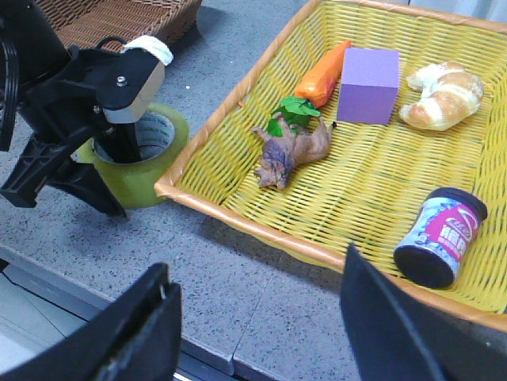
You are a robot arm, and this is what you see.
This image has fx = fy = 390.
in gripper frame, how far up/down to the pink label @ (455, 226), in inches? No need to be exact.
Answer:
3in down
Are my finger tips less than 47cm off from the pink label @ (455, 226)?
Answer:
Yep
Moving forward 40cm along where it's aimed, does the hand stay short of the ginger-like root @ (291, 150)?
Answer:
Nope
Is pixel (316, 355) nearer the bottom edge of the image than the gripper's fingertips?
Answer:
Yep
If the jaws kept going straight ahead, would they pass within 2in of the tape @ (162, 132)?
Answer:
Nope
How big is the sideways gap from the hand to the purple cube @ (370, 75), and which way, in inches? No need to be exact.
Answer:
5in to the right
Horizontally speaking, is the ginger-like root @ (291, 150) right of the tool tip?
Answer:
Yep
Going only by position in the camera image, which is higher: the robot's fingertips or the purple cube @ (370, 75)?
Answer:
The purple cube @ (370, 75)
